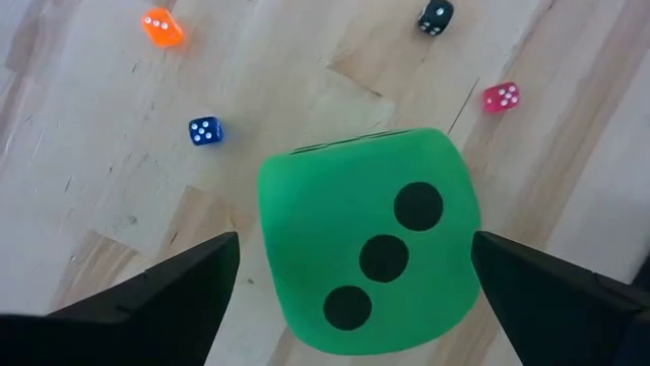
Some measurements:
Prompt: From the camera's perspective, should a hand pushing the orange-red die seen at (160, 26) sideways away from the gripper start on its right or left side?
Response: right

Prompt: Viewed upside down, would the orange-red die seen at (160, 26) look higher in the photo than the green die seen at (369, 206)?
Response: no

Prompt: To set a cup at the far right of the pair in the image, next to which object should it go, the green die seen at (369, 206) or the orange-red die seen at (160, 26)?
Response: the green die

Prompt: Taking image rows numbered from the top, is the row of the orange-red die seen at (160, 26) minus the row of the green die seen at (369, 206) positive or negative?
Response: negative

